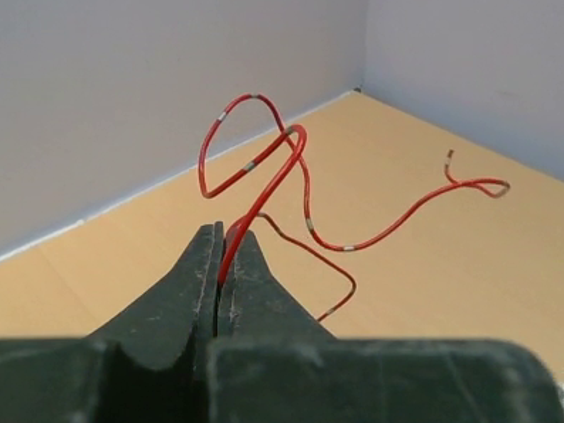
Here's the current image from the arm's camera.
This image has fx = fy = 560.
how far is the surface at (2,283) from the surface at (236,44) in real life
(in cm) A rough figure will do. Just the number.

43

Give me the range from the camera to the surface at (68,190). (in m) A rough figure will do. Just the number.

0.69

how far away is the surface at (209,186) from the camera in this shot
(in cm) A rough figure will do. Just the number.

78

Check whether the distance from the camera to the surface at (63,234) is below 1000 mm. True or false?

true

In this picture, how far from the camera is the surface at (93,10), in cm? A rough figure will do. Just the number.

59

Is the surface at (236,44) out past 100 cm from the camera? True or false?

false

